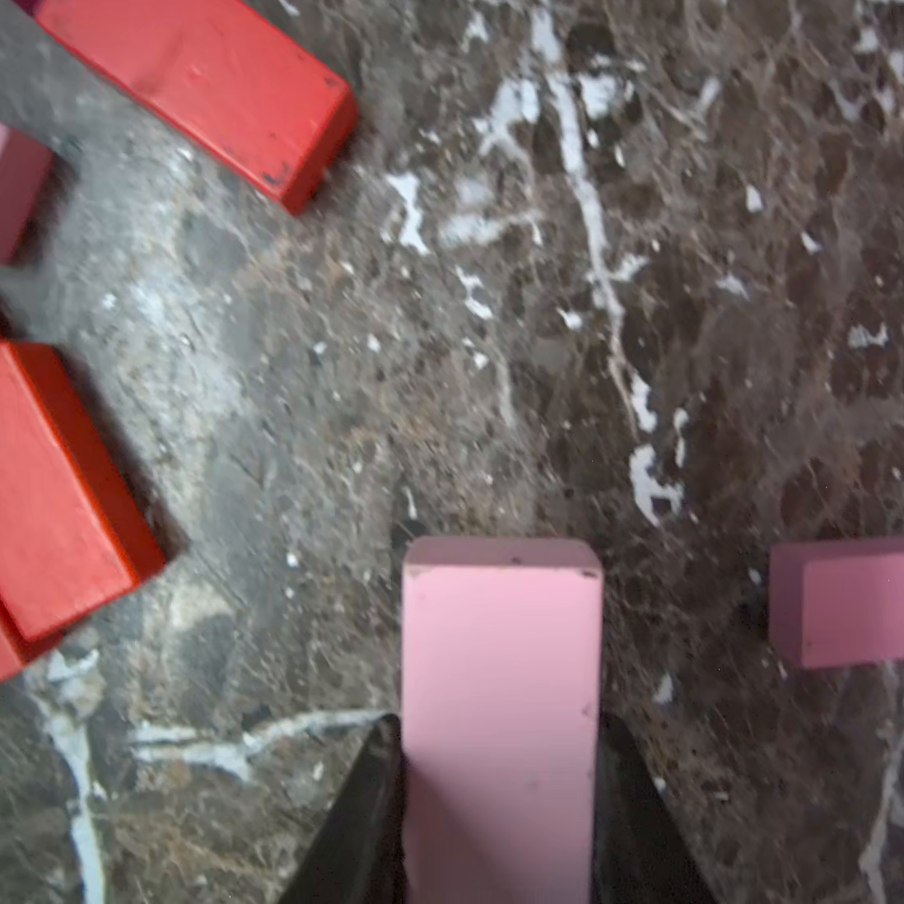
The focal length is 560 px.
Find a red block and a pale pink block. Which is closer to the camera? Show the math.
Red block: pixel (132, 6), depth ≈ 12.1 cm
Pale pink block: pixel (500, 600), depth ≈ 7.9 cm
Depths: 7.9 < 12.1
Closer: pale pink block
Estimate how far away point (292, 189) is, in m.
0.130
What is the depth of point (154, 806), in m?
0.149
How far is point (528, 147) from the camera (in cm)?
14.6
